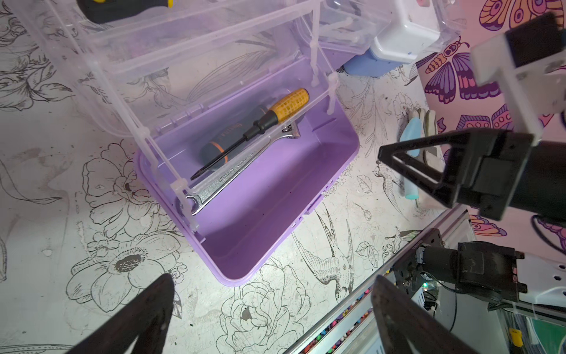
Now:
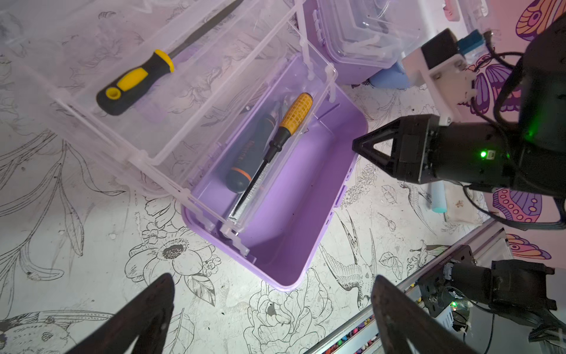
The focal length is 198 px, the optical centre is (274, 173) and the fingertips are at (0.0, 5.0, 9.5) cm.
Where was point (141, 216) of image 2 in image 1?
[85, 226]
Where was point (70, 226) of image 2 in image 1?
out of view
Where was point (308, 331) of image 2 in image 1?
[286, 330]
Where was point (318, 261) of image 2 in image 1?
[295, 257]
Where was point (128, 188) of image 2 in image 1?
[66, 193]
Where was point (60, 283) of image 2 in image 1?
out of view
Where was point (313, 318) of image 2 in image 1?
[291, 316]
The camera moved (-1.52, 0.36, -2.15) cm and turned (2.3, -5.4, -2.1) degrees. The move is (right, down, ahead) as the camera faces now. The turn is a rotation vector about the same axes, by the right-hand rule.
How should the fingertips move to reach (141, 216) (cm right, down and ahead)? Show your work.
Same point in image 1: (85, 226)
Lens distortion: small
Corrected for the turn = (85, 226) rotated by (-2.3, 5.4, 2.1) degrees = (114, 224)
Disparity in x = 114 - 141 = -27 px
Pixels from centre = 114 - 274 = -160 px
Depth = (focal length * move right - pixels from centre * move ahead) / disparity = (198 * (-1.52) - (-160) * (-2.15)) / (-27) = (-300.96 - 344) / (-27) = -644.96 / (-27) = 23.9 cm
Right of the camera ~ -16.0 cm
Down from the camera ~ 4.9 cm
From the fingertips = (right, down, depth) - fingertips = (-16.0, 4.9, 23.9) - (0.0, 5.0, 9.5) = (-16.0, -0.1, 14.4) cm
Would closing now pinch that exact spot? no
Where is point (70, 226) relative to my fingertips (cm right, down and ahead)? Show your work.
Same point in image 1: out of view, so can't triangulate
Depth ~ 21.1 cm
Right of the camera ~ -21.7 cm
Down from the camera ~ 5.3 cm
From the fingertips = (right, down, depth) - fingertips = (-21.7, 5.3, 21.1) - (0.0, 5.0, 9.5) = (-21.7, 0.3, 11.6) cm
Would closing now pinch that exact spot? no
